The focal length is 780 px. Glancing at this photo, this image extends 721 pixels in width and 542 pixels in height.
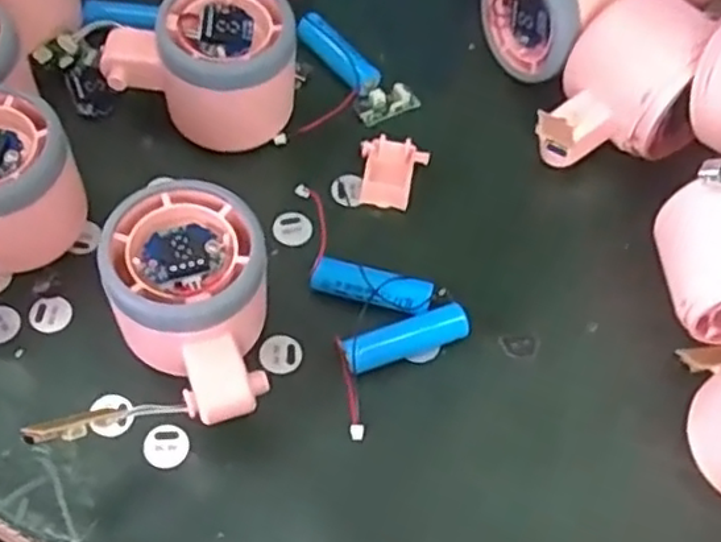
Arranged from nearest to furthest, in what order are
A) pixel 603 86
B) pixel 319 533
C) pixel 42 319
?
pixel 319 533
pixel 42 319
pixel 603 86

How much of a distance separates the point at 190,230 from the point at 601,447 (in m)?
0.17

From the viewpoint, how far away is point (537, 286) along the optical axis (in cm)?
33.9

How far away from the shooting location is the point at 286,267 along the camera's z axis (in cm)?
33.4

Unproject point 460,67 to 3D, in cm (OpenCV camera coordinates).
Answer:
(4.8, -9.9, 39.9)

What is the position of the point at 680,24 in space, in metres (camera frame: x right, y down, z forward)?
(0.126, -0.097, 0.332)

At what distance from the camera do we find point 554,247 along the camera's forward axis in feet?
1.15

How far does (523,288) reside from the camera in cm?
33.8

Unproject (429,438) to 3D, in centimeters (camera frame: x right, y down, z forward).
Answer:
(2.5, 6.3, 29.3)

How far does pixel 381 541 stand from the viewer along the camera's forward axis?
0.27 meters

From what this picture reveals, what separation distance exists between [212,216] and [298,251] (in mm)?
60

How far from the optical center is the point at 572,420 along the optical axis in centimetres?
30.5

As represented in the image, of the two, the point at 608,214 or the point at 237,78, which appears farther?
the point at 608,214

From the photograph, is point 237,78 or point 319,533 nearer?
point 319,533

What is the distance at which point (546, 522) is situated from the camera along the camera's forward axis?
28.3 centimetres

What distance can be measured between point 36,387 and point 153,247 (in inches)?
3.07

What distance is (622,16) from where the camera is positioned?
0.34 meters

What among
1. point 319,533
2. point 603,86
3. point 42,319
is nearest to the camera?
point 319,533

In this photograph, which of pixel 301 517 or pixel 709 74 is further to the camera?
pixel 709 74

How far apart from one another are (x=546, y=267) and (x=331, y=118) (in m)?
0.12

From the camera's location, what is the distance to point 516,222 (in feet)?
1.17

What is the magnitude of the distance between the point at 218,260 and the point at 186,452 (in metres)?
0.07

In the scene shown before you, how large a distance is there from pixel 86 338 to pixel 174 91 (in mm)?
118
